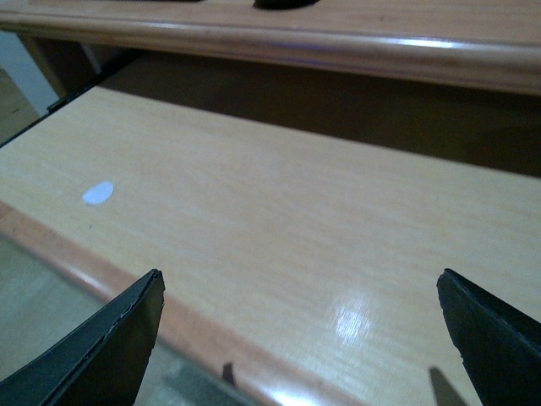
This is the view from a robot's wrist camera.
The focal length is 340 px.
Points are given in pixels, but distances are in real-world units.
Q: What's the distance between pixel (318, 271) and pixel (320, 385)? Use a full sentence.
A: The actual distance between pixel (318, 271) and pixel (320, 385) is close to 2.5 in.
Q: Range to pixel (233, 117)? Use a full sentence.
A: The estimated depth of pixel (233, 117) from the camera is 12.4 in.
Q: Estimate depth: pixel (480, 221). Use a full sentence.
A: The camera sees pixel (480, 221) at a depth of 7.9 in.
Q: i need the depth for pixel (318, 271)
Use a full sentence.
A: From the viewpoint of this photo, pixel (318, 271) is 7.6 in away.
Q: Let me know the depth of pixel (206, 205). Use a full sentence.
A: From where the picture was taken, pixel (206, 205) is about 9.5 in away.
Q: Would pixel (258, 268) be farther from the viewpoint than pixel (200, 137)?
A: no
